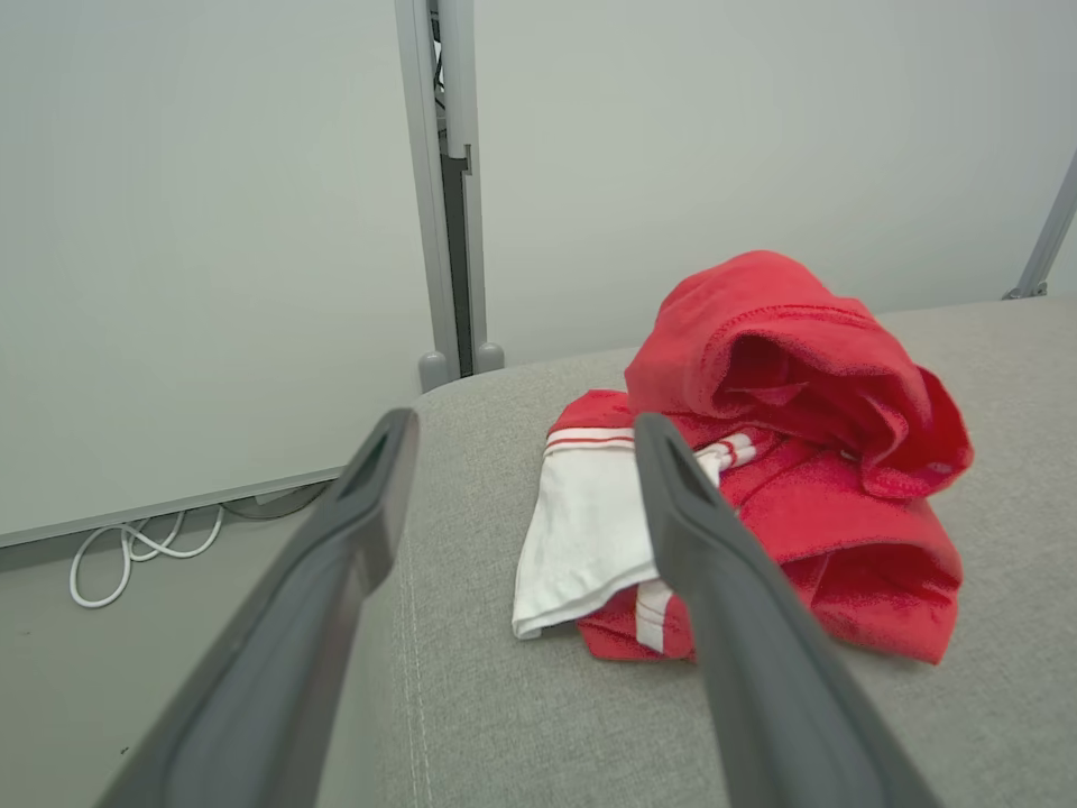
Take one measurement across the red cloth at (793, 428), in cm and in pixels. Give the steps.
Actual span ≈ 15.8 cm
Endpoints: (656, 322), (958, 555)
Apparent span = √((958 − 656)² + (555 − 322)²) = 381 px
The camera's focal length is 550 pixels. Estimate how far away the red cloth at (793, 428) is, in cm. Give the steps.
Depth = focal length × actual span ÷ apparent span = 550 × 15.8 ÷ 381 = 22.8 cm
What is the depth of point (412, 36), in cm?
55.5
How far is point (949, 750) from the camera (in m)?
0.20
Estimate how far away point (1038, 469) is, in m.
0.33
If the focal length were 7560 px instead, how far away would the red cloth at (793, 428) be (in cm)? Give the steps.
Depth = focal length × actual span ÷ apparent span = 7560 × 15.8 ÷ 381 = 313.5 cm
